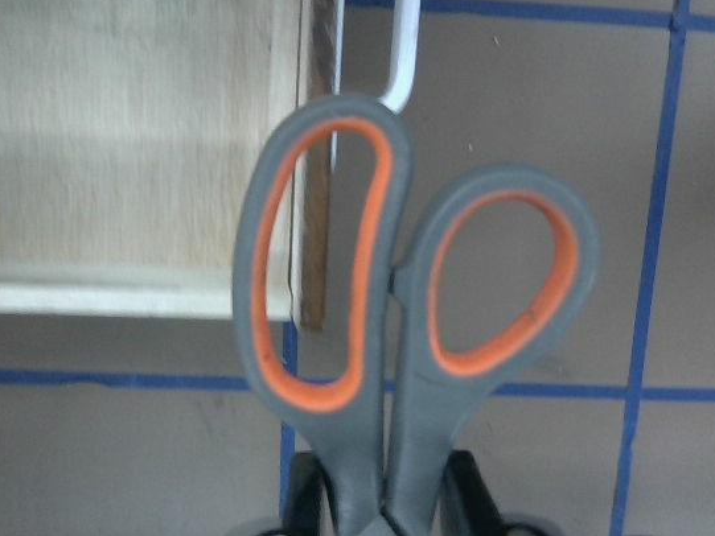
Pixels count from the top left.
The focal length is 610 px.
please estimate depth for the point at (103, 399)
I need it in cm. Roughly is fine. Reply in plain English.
40 cm from the camera.
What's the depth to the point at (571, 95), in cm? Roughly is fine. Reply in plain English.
Estimated at 38 cm.
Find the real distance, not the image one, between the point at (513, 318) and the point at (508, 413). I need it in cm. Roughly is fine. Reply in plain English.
That's roughly 7 cm.
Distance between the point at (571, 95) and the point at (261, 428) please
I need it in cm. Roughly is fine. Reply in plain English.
Close to 29 cm.
